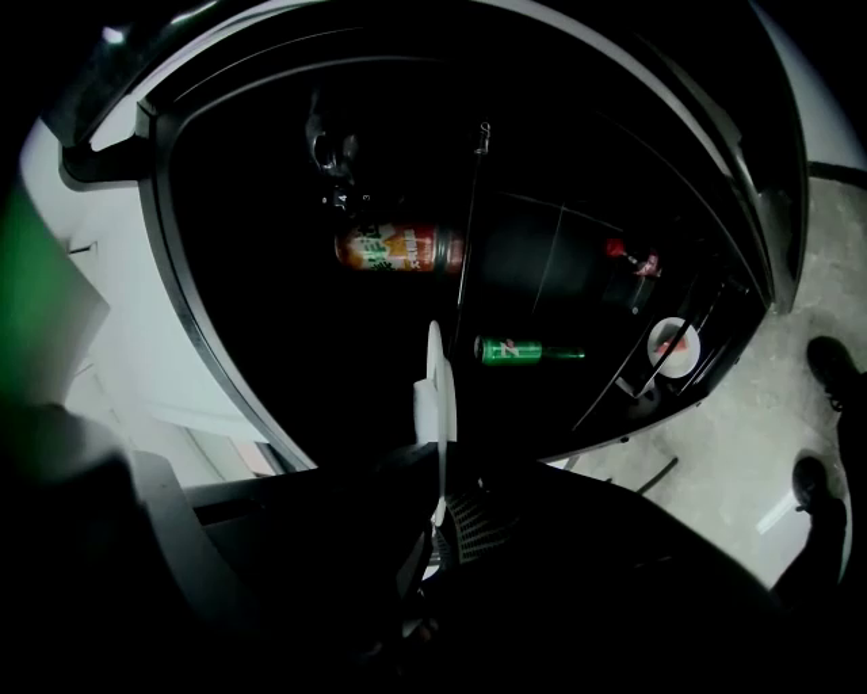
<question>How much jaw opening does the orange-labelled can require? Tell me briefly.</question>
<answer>I'd say 0.051 metres.</answer>
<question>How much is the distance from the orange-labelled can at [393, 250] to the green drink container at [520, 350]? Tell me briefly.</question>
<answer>0.254 metres</answer>
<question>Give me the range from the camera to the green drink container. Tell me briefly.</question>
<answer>I'd estimate 0.337 metres.</answer>
